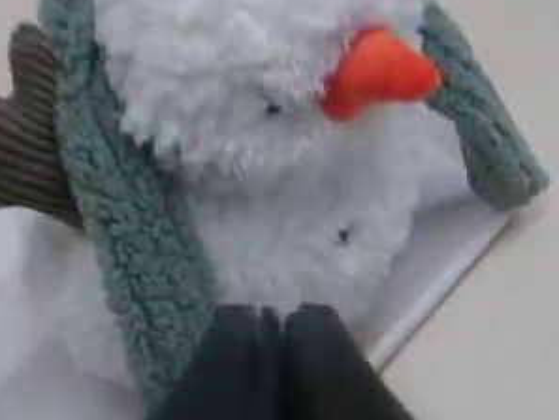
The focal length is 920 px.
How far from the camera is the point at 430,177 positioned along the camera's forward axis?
0.441 metres

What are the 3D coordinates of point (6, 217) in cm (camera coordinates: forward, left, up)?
(42.9, 12.5, -0.3)

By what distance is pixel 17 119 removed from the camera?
0.912 ft

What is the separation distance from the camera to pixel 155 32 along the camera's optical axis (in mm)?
261

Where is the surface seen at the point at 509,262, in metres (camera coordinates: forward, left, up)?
(0.421, -0.104, -0.024)

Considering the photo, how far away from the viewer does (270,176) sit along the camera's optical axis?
29.3 centimetres

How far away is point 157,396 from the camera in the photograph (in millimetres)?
283

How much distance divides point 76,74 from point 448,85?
0.487ft

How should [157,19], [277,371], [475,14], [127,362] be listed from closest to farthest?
[277,371], [157,19], [127,362], [475,14]

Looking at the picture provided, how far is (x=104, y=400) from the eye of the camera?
1.247 feet

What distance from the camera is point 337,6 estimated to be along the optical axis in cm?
26.7

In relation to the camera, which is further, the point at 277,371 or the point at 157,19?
the point at 157,19

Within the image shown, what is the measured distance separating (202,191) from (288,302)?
0.191ft

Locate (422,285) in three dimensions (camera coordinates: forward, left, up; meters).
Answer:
(0.409, -0.063, -0.033)

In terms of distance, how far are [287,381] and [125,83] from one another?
7.37 inches

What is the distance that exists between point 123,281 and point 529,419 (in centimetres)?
19.0

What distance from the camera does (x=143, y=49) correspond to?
265 millimetres

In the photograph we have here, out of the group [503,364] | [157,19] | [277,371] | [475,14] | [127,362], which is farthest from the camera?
[475,14]

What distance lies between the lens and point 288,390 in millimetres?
101

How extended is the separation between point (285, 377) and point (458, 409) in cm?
29.6

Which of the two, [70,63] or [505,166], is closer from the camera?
[70,63]

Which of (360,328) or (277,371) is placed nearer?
(277,371)

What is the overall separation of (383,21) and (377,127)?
6.0cm
